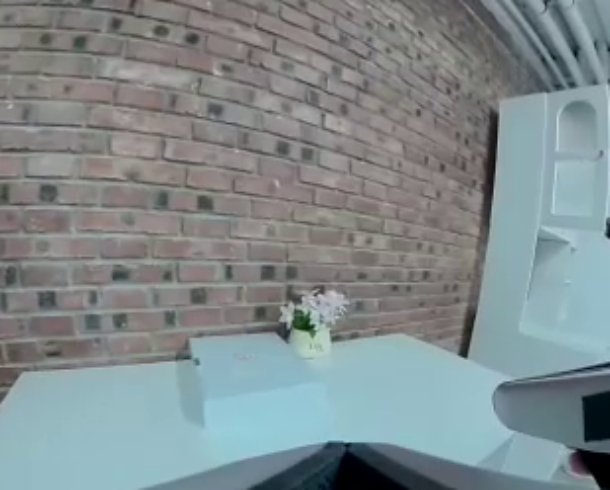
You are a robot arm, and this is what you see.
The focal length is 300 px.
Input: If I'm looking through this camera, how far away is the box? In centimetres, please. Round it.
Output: Somewhere near 53 cm.
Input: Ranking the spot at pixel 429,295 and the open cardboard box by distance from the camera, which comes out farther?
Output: I don't see the open cardboard box anywhere in the frame.
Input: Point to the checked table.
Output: I don't see the checked table anywhere in the frame.
